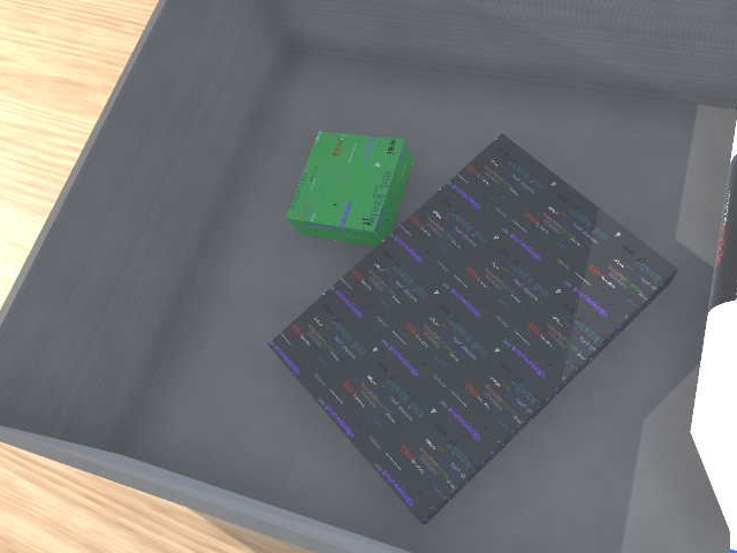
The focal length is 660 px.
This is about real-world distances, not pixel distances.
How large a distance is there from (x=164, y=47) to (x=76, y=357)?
0.219 metres

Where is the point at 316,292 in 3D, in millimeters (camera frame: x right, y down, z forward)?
(-42, 13, 534)

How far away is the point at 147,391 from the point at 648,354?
0.380 m

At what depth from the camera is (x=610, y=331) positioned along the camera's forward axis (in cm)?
44.9

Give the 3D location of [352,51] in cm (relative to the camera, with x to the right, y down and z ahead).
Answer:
(-1.4, -20.5, 60.5)

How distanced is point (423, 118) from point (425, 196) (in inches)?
3.05

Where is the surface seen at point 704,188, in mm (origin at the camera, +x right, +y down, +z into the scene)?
(257, -67, 502)

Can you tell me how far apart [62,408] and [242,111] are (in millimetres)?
281

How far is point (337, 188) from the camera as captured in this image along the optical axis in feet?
1.727

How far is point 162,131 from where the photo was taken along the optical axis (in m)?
0.480

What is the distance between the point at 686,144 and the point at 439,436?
0.991 ft

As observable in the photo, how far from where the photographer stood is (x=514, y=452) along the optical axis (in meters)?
0.458

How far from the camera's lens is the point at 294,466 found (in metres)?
0.485

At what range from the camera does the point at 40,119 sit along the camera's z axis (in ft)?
2.197

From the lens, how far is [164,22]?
0.456m

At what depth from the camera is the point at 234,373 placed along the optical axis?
52.2 centimetres

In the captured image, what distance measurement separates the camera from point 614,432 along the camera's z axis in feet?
1.476

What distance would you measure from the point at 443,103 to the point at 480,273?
177 mm
